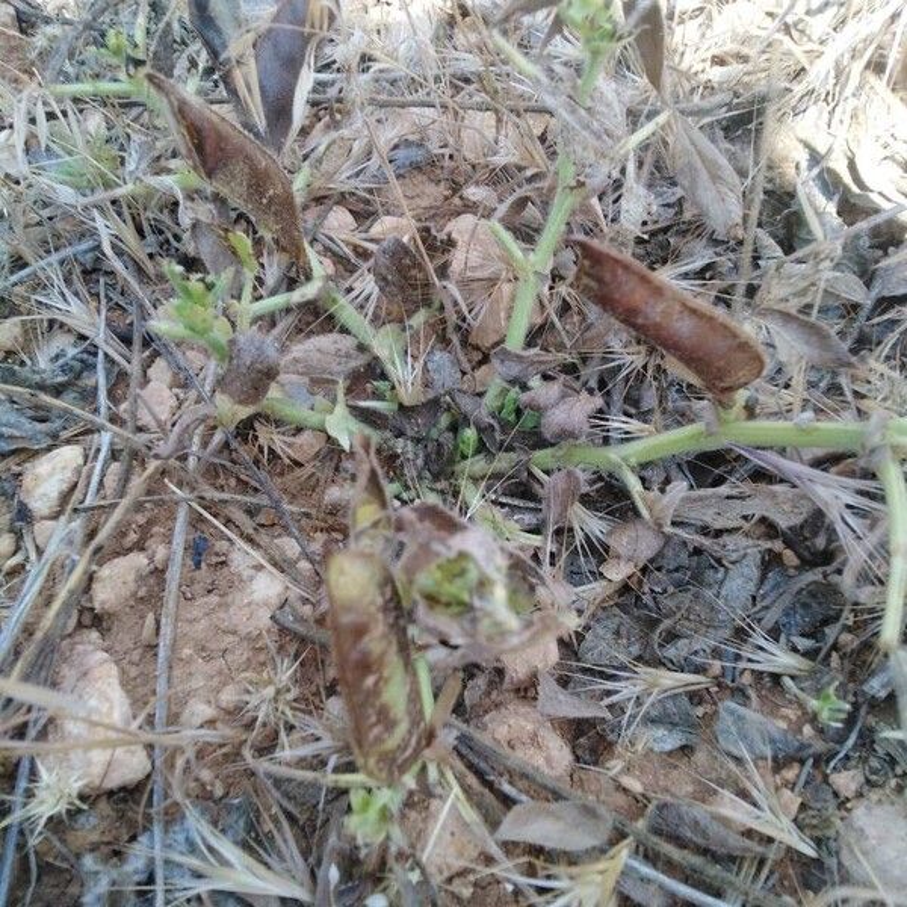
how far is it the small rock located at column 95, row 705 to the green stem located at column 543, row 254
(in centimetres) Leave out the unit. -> 11.9
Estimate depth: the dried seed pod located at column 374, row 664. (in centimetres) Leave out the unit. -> 20.2
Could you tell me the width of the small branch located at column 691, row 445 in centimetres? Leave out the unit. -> 0.5
